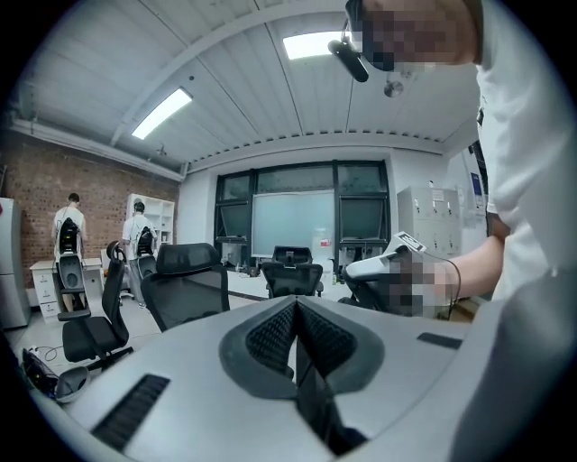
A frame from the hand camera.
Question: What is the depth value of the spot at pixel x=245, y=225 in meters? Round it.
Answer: 2.9 meters

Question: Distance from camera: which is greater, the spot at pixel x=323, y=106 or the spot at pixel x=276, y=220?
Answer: the spot at pixel x=276, y=220

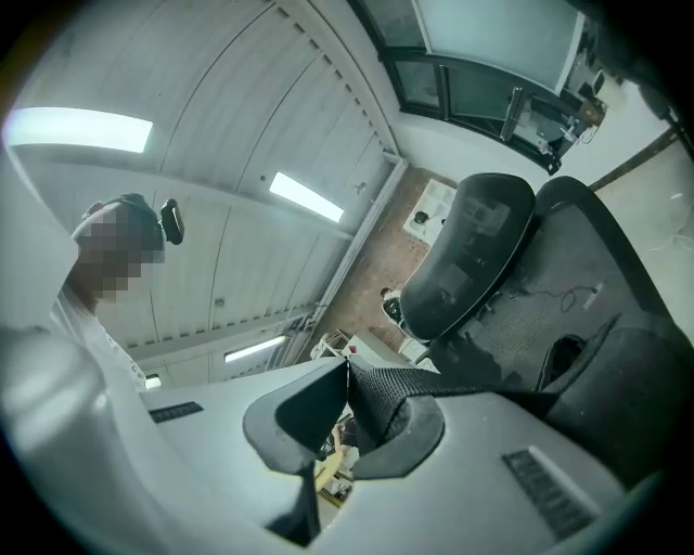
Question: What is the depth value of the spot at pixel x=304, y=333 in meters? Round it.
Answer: 3.9 meters

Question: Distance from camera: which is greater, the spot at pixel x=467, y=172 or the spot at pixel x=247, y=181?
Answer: the spot at pixel x=467, y=172

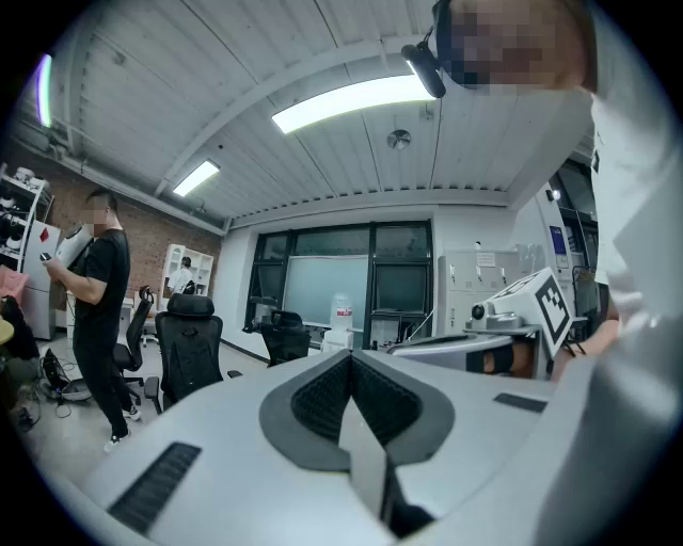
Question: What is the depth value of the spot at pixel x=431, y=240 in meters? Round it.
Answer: 2.3 meters

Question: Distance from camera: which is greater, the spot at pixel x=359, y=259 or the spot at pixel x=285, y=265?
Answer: the spot at pixel x=285, y=265

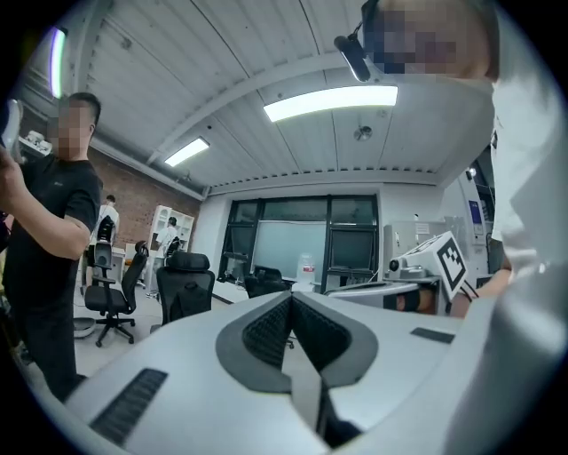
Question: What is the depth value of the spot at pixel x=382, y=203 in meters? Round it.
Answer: 2.0 meters

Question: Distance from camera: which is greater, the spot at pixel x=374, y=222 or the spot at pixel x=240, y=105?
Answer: the spot at pixel x=374, y=222

